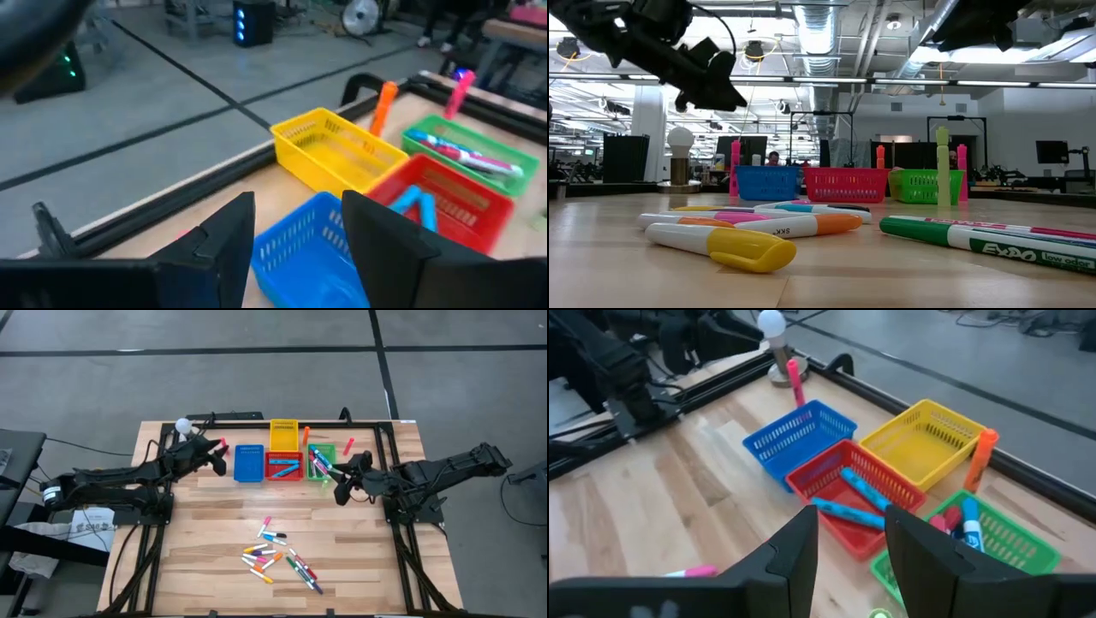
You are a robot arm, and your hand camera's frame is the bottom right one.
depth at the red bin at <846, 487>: 43.5 centimetres
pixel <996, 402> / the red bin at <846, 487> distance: 182.6 centimetres
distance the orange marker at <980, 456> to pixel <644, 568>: 45.3 centimetres
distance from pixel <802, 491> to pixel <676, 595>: 38.2 centimetres
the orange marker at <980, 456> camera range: 32.9 centimetres
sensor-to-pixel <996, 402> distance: 183.6 centimetres
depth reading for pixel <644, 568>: 38.8 centimetres
